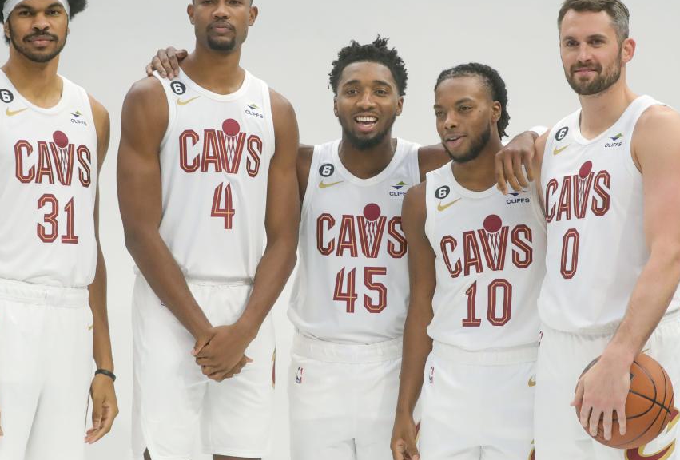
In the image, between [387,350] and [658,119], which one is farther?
[387,350]

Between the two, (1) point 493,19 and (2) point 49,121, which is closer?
(2) point 49,121

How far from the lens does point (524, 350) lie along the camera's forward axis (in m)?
3.18

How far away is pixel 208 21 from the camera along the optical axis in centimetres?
331

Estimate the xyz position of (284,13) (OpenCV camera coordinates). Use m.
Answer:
(-0.26, -1.00, 4.70)

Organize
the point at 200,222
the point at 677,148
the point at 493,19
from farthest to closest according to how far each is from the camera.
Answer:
1. the point at 493,19
2. the point at 200,222
3. the point at 677,148

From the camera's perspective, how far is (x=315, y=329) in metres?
3.44

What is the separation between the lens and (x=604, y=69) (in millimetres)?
2909

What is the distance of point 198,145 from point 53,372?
84 cm

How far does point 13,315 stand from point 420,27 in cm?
241

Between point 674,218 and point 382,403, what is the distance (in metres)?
1.17

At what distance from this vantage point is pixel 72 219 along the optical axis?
10.3 feet

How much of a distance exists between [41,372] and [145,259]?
18.2 inches

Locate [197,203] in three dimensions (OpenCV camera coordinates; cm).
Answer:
(-46, -9, 329)

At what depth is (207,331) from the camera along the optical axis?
3176mm

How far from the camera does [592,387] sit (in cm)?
268

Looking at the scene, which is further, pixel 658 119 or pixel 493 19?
pixel 493 19

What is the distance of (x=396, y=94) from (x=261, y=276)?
0.80 metres

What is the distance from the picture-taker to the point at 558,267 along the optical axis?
297cm

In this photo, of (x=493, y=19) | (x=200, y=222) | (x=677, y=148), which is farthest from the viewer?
(x=493, y=19)

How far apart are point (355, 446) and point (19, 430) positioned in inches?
42.6

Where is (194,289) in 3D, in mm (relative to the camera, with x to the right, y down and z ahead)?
(-463, 190, 3262)

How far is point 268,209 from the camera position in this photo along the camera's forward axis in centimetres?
343
